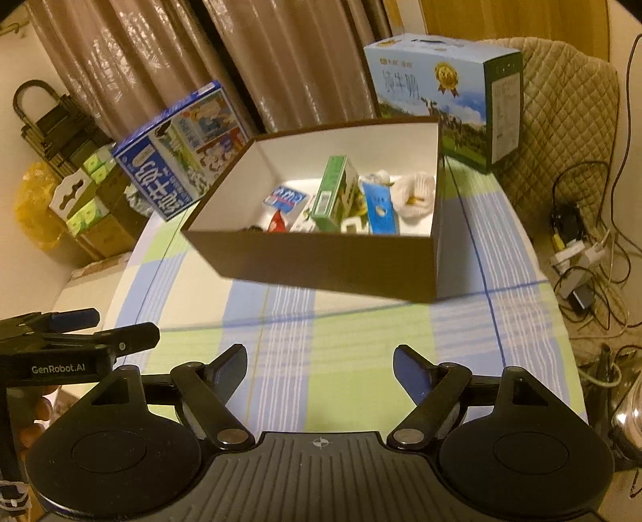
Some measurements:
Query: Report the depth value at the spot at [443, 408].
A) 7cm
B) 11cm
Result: A) 7cm
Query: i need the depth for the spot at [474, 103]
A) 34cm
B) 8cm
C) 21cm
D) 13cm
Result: A) 34cm
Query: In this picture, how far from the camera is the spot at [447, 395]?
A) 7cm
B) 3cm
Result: A) 7cm
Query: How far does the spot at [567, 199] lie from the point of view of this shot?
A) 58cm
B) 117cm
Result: A) 58cm
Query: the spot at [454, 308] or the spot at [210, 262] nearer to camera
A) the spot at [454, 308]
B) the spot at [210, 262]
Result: A) the spot at [454, 308]
